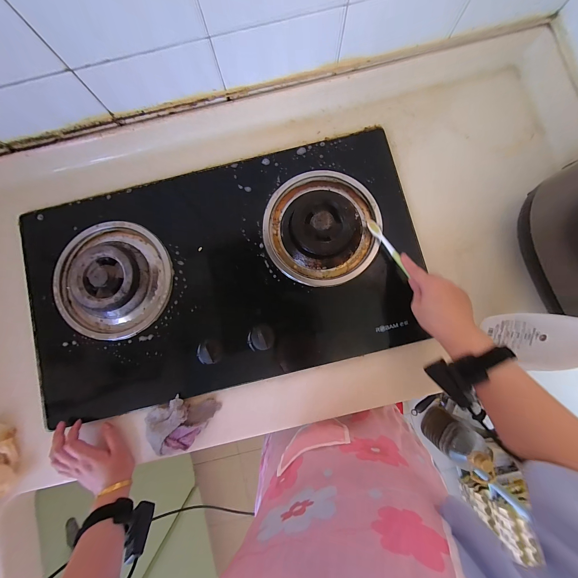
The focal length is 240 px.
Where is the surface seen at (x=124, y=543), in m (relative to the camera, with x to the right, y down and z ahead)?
(-0.256, 0.395, 0.378)

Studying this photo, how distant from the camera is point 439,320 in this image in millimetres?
343

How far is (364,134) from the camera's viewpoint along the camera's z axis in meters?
0.486

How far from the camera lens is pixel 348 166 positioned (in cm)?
47.7

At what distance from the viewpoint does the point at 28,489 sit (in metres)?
0.449

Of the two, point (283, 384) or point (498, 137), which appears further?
point (498, 137)

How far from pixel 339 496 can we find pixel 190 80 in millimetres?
633

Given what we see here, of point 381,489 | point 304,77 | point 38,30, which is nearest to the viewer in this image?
point 381,489

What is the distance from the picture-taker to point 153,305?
0.460 metres

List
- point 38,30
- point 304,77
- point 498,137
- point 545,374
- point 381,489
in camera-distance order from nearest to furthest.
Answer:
point 381,489 → point 38,30 → point 304,77 → point 498,137 → point 545,374

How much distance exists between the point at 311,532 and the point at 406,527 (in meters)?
0.084

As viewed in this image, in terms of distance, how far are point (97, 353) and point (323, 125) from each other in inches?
24.70

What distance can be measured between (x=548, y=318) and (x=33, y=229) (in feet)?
3.003

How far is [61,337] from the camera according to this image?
461mm

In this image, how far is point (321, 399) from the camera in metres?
0.438

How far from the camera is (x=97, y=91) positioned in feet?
1.270

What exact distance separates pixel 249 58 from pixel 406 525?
24.54 inches

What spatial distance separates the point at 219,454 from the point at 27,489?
3.326 ft

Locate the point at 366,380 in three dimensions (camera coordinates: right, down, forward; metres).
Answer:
(0.141, 0.167, 0.442)

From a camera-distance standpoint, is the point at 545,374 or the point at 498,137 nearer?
the point at 498,137

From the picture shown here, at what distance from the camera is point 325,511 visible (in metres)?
0.248

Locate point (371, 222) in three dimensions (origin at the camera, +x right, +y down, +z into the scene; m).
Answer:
(0.155, -0.125, 0.455)

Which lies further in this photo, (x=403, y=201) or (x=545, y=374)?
(x=545, y=374)
